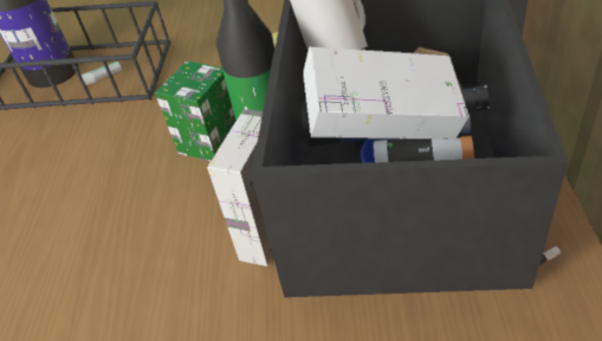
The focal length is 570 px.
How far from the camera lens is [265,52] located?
0.760m

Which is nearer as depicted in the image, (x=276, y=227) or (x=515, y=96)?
(x=276, y=227)

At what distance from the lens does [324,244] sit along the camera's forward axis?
2.064ft

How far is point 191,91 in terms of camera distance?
0.815 m

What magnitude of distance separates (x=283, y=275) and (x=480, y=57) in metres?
0.477

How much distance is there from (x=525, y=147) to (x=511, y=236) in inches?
4.19

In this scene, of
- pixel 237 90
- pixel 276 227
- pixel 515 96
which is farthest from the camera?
pixel 237 90

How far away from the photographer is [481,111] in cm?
88.6

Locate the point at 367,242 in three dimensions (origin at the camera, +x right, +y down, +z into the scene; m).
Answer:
(0.072, 0.077, 0.621)

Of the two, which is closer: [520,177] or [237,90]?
[520,177]

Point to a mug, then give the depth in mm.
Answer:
(330, 17), 730 mm

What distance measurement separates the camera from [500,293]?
2.209 ft

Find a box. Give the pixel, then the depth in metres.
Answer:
(382, 95), 0.608 metres

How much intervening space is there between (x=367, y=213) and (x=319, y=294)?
16.3cm

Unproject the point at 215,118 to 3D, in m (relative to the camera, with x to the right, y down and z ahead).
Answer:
(-0.123, -0.075, 0.852)

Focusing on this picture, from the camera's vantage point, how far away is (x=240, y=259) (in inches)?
29.79

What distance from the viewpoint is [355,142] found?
837 mm

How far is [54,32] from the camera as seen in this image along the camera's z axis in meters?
1.026

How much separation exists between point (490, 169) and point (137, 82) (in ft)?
2.363
